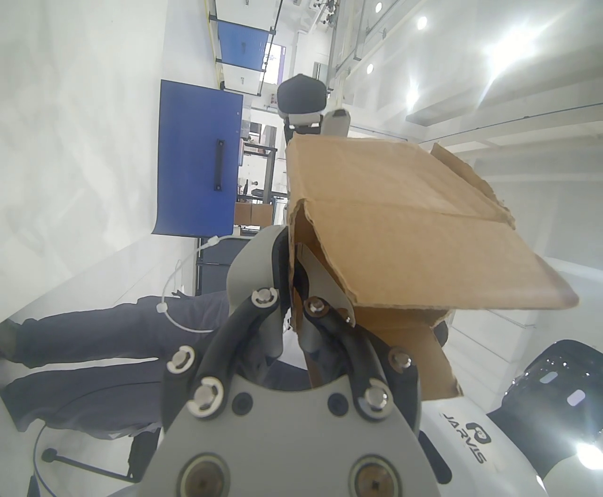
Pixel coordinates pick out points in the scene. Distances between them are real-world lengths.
- point x=356, y=340–point x=186, y=32 distance: 408.5 cm
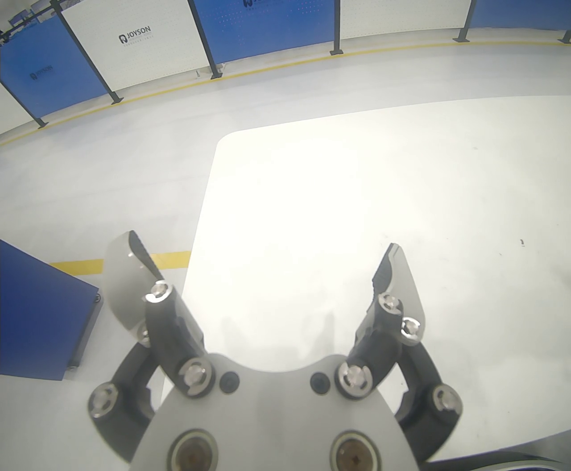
- point x=78, y=213–point x=319, y=272 distance: 213.4 cm
